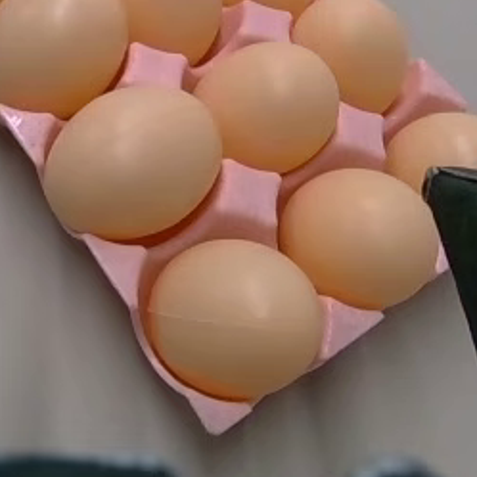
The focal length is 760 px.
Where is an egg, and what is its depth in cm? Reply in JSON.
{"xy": [234, 324], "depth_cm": 17.6}
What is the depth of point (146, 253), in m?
0.19
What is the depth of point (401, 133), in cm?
22.9
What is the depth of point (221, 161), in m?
0.20
